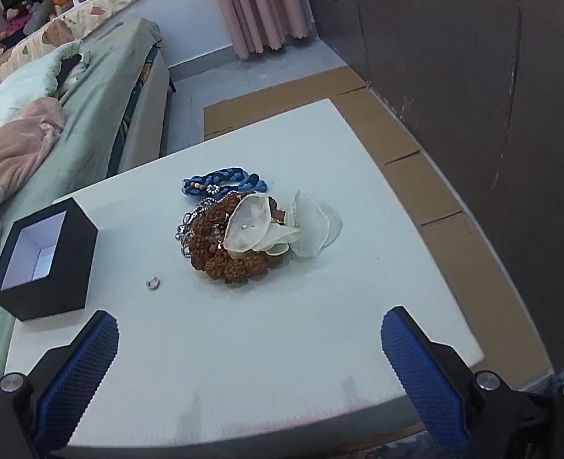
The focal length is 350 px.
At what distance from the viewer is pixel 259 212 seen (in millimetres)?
305

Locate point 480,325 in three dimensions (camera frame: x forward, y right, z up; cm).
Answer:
(62.5, 42.4, -20.4)

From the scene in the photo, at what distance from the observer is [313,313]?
26.0cm

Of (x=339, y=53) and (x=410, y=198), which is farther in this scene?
(x=339, y=53)

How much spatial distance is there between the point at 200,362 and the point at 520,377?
646mm

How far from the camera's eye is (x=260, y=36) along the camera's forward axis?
1560mm

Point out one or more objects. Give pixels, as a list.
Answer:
- small silver ring (152, 283)
- brown beaded bracelet (227, 249)

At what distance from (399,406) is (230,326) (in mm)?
148

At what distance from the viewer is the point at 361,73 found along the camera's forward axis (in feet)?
4.229

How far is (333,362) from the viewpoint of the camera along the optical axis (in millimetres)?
230

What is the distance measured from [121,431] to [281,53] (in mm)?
1848

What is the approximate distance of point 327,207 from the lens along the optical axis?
325 millimetres

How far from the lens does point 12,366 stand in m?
0.275

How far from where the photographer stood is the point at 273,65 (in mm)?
1601

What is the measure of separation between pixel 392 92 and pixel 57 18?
175.7 cm

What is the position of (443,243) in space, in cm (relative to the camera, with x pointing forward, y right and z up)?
(77.1, 39.2, -3.6)

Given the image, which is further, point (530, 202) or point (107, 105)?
point (107, 105)

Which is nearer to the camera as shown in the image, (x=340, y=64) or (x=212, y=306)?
(x=212, y=306)
